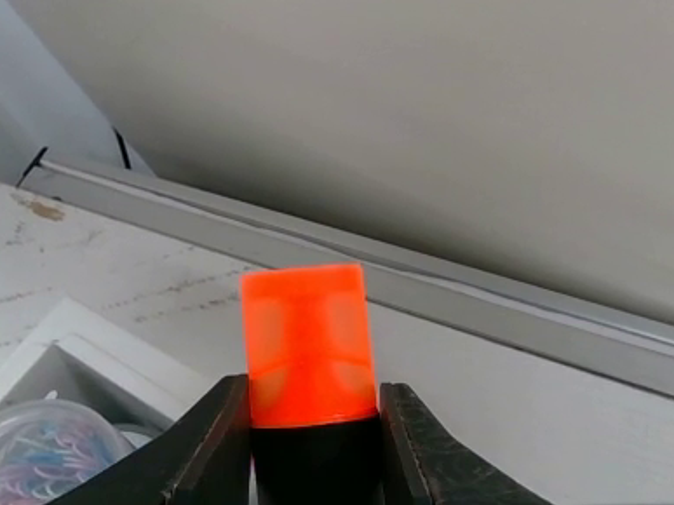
closest to lens, the point at [448, 122] or the white slotted organiser at [46, 349] - the white slotted organiser at [46, 349]
farther item, the orange cap at [302, 345] vs the point at [380, 93] - the point at [380, 93]
farther of the point at [25, 75] and the point at [220, 434] - the point at [25, 75]
